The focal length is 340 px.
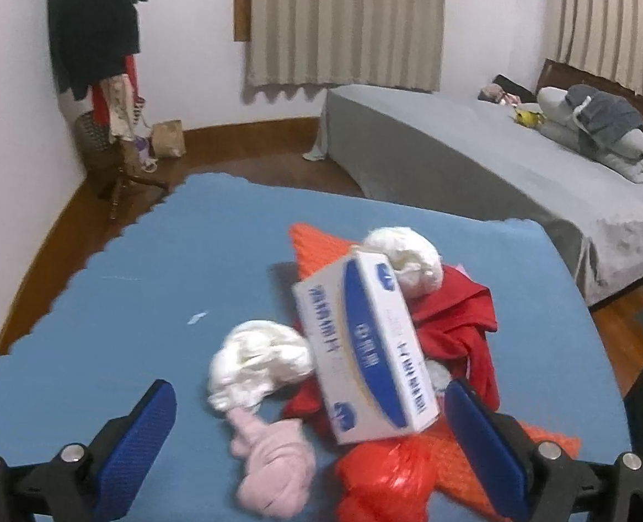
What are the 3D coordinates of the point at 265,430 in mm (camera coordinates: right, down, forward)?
(-32, 96, 173)

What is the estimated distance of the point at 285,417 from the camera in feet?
0.666

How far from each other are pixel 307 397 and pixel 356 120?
1671 millimetres

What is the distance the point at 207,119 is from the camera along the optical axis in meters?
2.172

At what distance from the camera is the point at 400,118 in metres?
1.314

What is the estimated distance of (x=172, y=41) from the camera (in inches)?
68.73

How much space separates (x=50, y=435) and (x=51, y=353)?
0.090 meters

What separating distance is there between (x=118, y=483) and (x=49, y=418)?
208 millimetres

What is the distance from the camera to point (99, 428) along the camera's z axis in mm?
181

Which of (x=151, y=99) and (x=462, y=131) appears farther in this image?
(x=151, y=99)

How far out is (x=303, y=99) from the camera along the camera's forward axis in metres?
2.302

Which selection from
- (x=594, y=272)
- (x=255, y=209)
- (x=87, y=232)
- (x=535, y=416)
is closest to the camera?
(x=535, y=416)

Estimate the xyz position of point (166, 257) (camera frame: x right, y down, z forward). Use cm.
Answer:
(-17.4, -0.6, 35.1)

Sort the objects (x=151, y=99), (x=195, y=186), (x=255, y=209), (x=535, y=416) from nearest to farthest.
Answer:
(x=535, y=416) < (x=255, y=209) < (x=195, y=186) < (x=151, y=99)

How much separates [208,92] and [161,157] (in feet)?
1.827

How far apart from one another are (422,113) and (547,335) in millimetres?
1300

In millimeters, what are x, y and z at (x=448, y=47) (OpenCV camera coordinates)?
(1093, -1840, 2321)

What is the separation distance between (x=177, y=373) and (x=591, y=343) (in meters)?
0.398

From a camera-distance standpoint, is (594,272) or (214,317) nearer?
(214,317)

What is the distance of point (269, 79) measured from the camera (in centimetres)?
209.2

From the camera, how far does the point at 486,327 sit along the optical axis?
208mm

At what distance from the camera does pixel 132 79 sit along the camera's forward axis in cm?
127.9

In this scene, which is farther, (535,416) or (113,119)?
(113,119)
